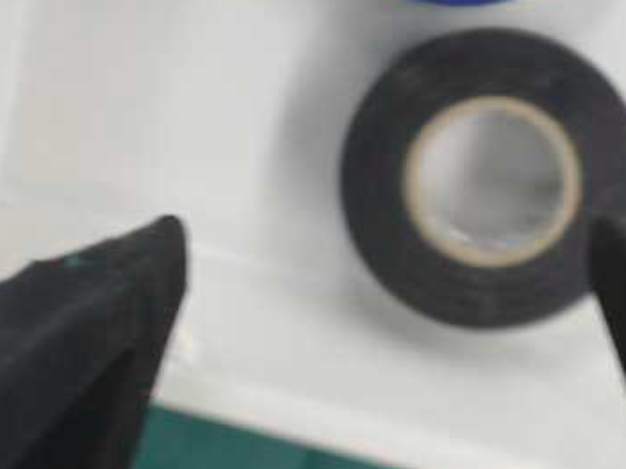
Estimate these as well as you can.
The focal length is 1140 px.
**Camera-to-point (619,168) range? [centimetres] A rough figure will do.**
23

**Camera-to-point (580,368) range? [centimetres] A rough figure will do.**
27

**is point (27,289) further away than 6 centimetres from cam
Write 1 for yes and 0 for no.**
1

